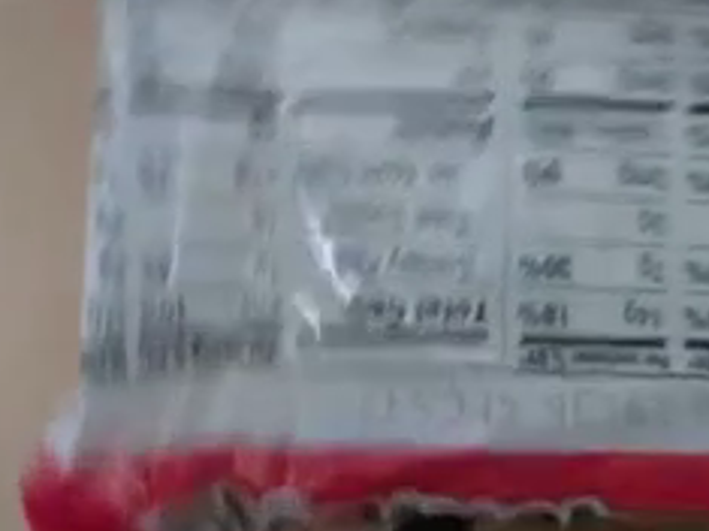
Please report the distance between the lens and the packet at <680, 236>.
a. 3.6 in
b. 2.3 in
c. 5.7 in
a
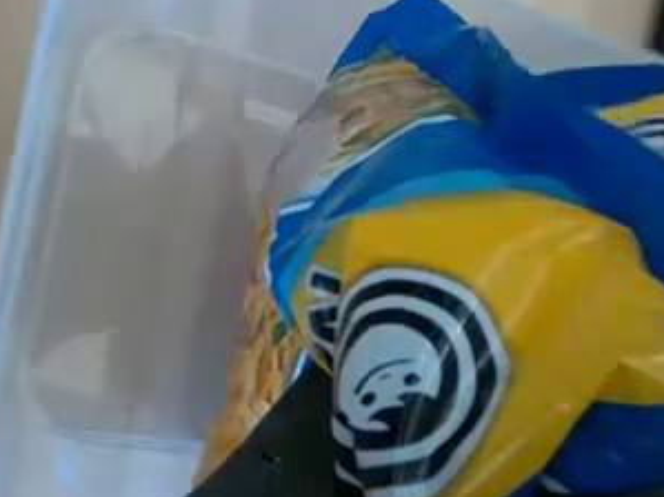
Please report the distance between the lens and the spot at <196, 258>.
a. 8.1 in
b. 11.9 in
a
